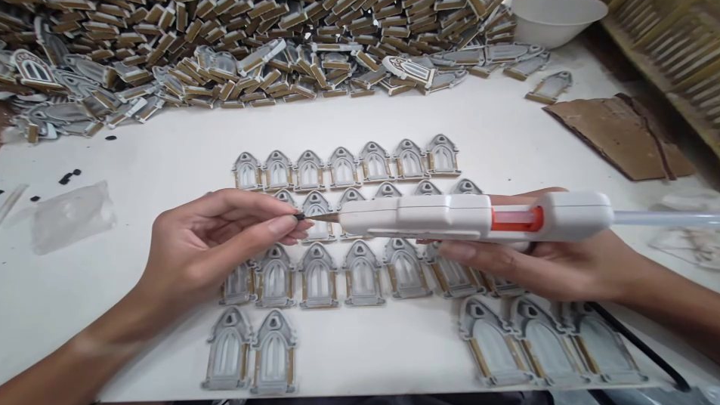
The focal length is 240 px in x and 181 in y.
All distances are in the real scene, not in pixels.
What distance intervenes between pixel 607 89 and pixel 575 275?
0.382 m

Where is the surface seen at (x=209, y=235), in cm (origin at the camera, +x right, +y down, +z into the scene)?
(-11.7, 3.3, 17.1)

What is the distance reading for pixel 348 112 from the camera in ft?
1.102

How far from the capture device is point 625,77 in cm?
35.2

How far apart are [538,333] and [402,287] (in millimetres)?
109

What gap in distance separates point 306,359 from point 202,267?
0.142 m

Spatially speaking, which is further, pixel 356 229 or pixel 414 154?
pixel 414 154

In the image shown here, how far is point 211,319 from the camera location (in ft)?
0.655

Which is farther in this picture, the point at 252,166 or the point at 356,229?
the point at 252,166

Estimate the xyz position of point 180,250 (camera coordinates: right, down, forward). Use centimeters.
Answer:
(-11.8, 4.1, 14.2)

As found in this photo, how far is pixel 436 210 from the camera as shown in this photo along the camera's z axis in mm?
110

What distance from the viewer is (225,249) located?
13.7 centimetres

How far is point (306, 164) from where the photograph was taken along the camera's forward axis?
285mm

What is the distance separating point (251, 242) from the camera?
142mm

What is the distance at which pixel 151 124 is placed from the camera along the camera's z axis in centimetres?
32.7

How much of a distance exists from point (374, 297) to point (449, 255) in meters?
0.110

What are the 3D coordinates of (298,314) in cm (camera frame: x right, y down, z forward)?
(-5.6, 13.4, 20.4)

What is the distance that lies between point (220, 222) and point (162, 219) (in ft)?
0.118

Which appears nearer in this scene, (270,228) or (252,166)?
(270,228)

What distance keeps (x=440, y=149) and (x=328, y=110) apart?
0.171m

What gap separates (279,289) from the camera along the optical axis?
21.0cm
